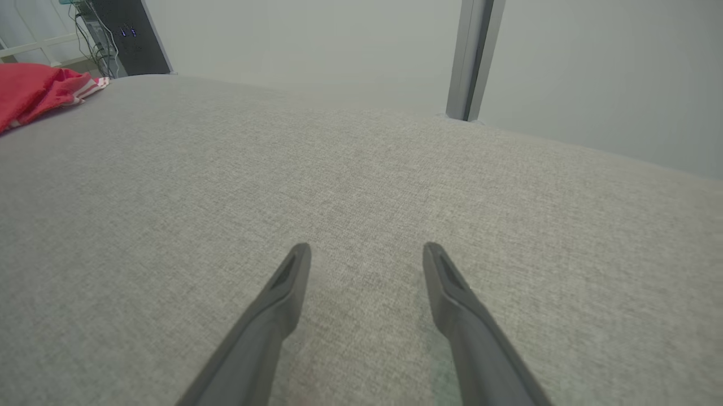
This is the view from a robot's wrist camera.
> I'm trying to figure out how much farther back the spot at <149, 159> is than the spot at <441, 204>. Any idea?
approx. 4.5 centimetres
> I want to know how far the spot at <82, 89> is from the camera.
approx. 32.0 centimetres
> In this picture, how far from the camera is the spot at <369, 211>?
approx. 14.5 centimetres
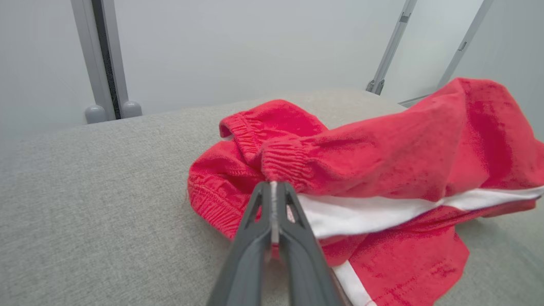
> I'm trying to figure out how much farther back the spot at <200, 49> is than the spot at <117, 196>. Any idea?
approx. 42.7 centimetres
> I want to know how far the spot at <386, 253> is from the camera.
approx. 16.7 centimetres
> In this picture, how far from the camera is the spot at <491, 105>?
approx. 19.4 centimetres
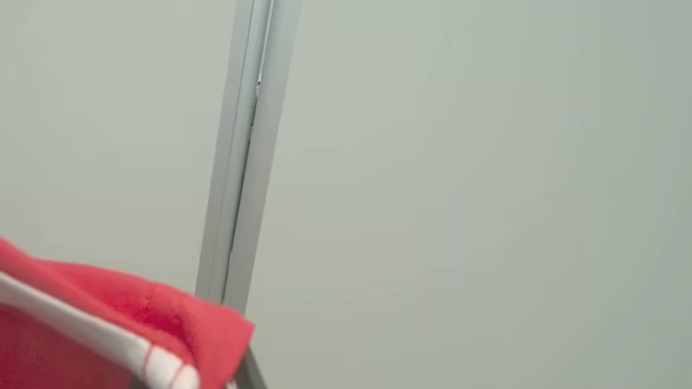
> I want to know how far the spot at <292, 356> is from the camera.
approx. 69.1 centimetres
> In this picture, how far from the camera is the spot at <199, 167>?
approx. 69.7 centimetres
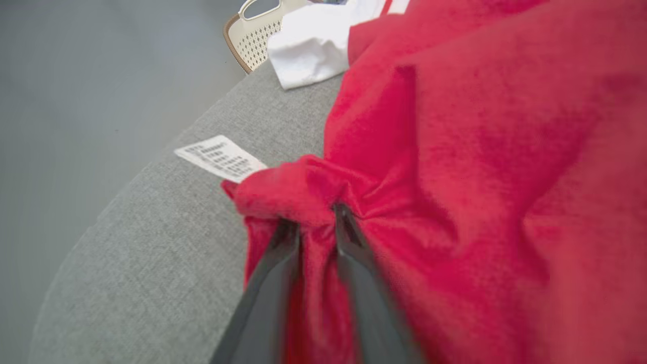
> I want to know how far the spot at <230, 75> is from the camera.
approx. 64.5 centimetres
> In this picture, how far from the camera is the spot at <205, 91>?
approx. 61.9 centimetres
